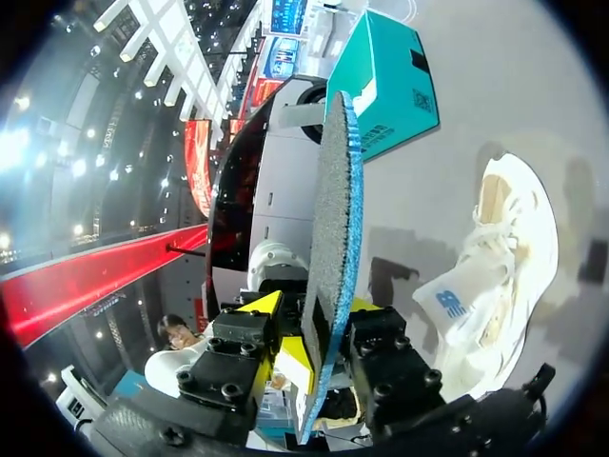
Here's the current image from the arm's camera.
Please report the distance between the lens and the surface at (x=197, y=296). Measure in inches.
Somewhere near 219.4 inches.
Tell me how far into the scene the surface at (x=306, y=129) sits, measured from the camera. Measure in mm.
It's 2509 millimeters away.
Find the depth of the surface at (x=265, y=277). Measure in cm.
About 20.4 centimeters.
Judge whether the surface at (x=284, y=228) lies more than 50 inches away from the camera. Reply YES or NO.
YES
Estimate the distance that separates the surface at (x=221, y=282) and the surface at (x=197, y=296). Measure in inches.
Just about 168.7 inches.
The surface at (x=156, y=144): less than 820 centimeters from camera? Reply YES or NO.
YES
